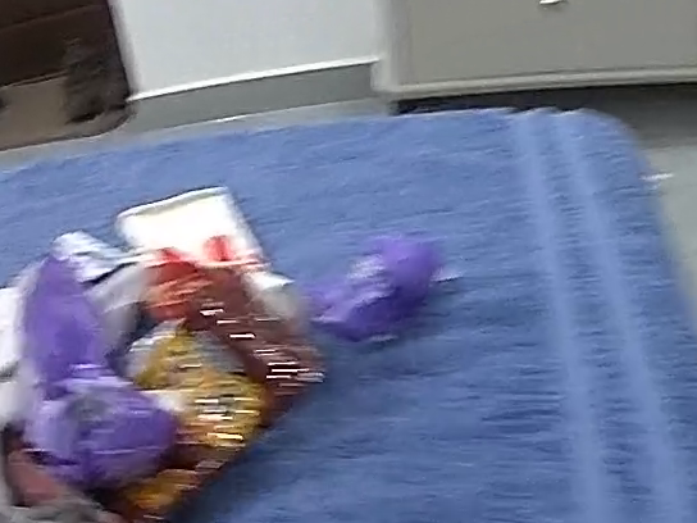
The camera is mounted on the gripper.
1. Let's figure out how wide the purple wrapper located at (385, 283) is.
3.6 cm
2. Please identify which of the purple wrapper located at (385, 283) and the cloth located at (461, 521) is nearest the camera.
the cloth
